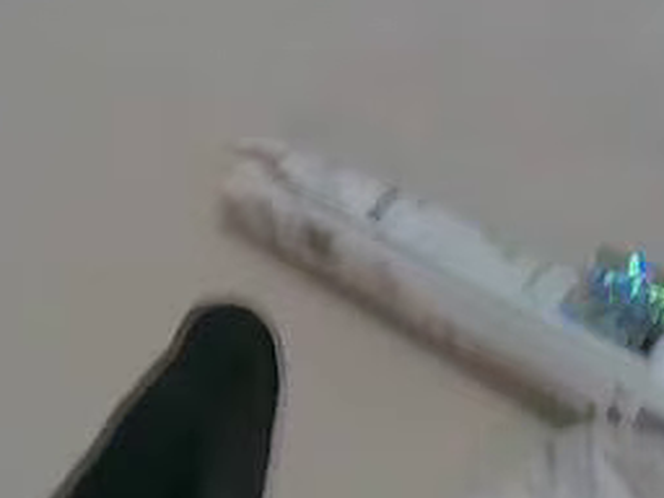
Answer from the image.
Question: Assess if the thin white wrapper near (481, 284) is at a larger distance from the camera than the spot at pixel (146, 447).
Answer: yes

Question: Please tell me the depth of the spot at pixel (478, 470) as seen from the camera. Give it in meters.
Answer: 0.215 m

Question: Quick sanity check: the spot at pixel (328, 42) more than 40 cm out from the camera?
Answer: no

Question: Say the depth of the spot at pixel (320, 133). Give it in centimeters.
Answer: 27.1 cm

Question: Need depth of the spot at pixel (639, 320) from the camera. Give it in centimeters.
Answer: 22.2 cm

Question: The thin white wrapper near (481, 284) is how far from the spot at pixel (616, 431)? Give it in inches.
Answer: 1.7 in

